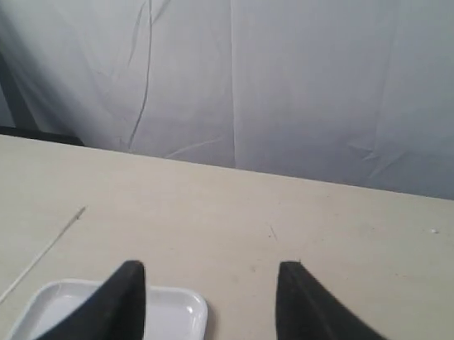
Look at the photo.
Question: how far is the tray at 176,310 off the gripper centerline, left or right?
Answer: Left: 3.7 cm

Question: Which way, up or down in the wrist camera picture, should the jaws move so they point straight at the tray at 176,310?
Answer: Down

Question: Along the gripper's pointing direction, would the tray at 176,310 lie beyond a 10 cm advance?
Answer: Yes

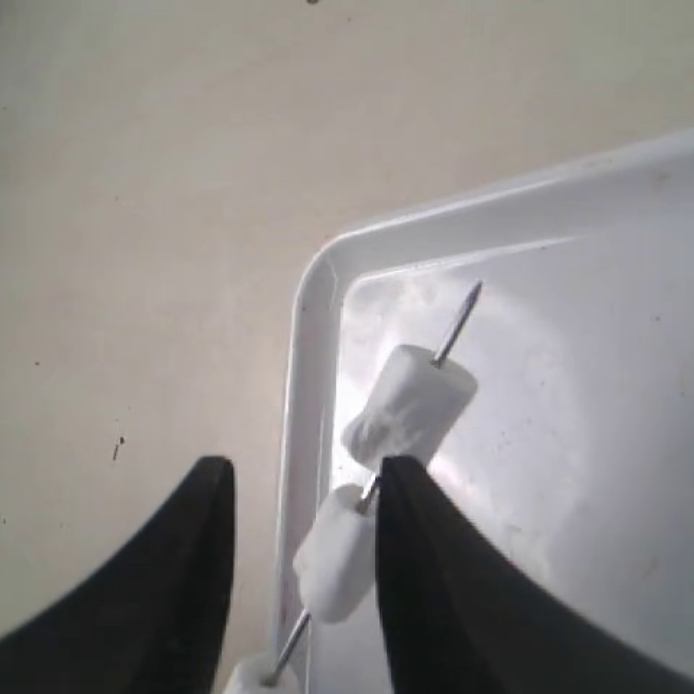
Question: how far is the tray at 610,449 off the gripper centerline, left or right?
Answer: Right: 7.6 cm

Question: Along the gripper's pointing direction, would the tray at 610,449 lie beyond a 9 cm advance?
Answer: No

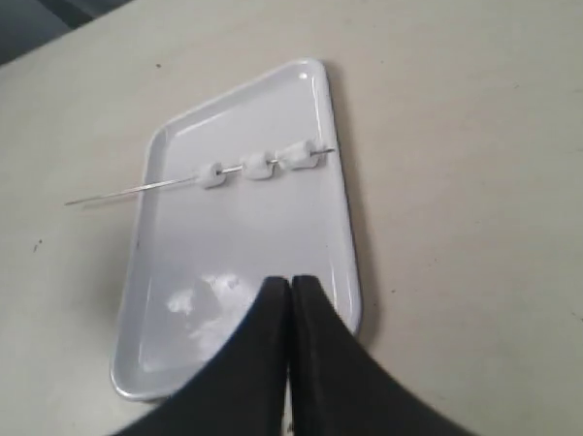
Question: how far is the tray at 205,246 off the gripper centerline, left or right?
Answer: Left: 6.5 cm

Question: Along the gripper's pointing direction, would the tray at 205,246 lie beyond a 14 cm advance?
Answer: Yes

